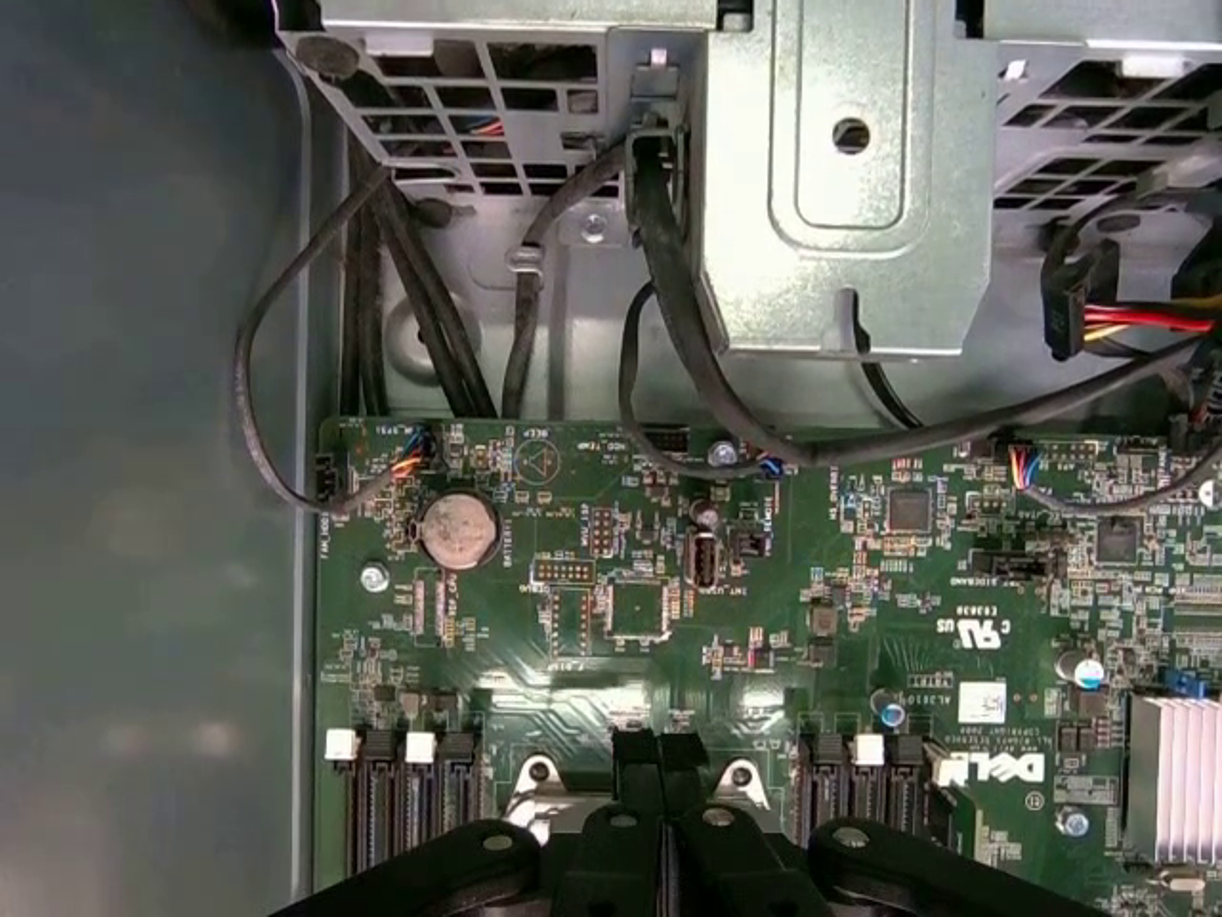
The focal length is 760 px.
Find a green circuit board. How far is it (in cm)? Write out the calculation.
Position in the image: (913, 581)
Edges: (320, 563), (1133, 691)
Apparent size = sqrt((1133 - 320)^2 + (691 - 563)^2) = 823 px
Actual size: about 22.8 cm
Depth = focal length * actual size / apparent size = 760 * 22.8 / 823 = 21.1 cm
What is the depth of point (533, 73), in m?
0.142
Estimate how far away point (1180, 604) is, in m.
0.207
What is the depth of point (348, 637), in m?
0.207
